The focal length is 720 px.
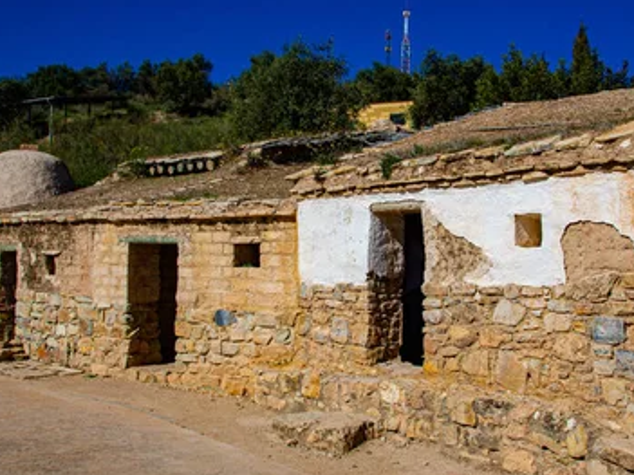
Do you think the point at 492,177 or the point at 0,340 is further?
the point at 0,340

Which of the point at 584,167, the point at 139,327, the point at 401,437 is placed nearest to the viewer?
the point at 584,167

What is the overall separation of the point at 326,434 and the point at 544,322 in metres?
2.37

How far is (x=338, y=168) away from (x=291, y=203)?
913 millimetres

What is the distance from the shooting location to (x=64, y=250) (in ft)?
38.8

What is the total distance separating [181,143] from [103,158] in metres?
3.09

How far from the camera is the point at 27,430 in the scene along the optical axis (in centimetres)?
764

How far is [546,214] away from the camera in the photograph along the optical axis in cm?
610

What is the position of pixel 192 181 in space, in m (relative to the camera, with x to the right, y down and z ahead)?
(-2.27, -1.03, 13.34)

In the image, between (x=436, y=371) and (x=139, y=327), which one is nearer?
(x=436, y=371)

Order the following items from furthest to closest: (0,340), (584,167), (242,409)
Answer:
(0,340) > (242,409) > (584,167)

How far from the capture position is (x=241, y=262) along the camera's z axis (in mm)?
9610

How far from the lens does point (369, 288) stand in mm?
7807

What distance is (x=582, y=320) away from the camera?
5.82 m

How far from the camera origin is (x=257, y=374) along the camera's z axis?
8752 mm

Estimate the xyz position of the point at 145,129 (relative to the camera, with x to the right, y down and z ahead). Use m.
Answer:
(-7.84, -4.99, 33.47)

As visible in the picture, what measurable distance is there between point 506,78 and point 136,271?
49.1 feet

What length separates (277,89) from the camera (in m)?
20.9

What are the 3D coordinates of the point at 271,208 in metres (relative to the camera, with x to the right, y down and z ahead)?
(-0.55, -0.36, 8.97)

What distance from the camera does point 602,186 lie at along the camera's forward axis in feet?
18.6

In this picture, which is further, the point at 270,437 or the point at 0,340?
the point at 0,340

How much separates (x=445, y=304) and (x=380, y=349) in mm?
1286

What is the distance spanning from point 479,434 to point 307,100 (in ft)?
50.9
